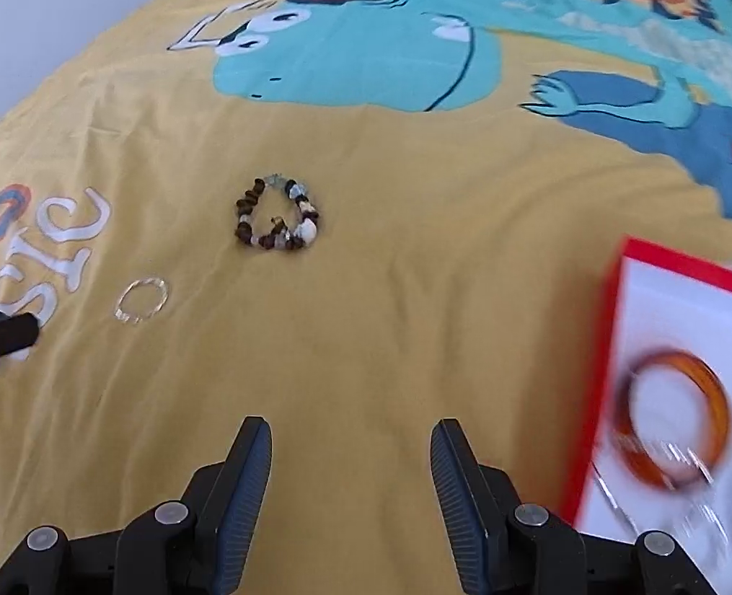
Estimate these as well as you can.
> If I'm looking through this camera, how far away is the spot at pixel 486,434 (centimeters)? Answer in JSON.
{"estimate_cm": 19.8}
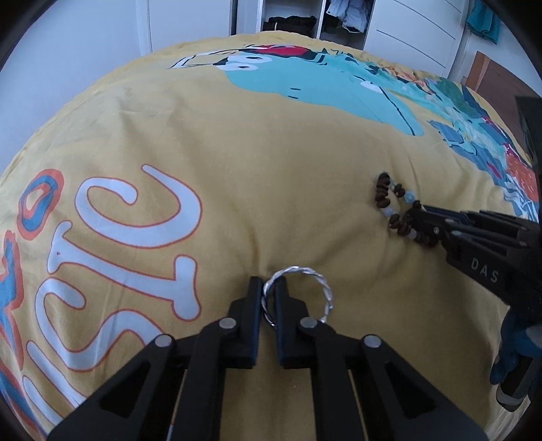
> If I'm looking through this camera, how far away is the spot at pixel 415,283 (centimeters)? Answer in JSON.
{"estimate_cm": 10.8}
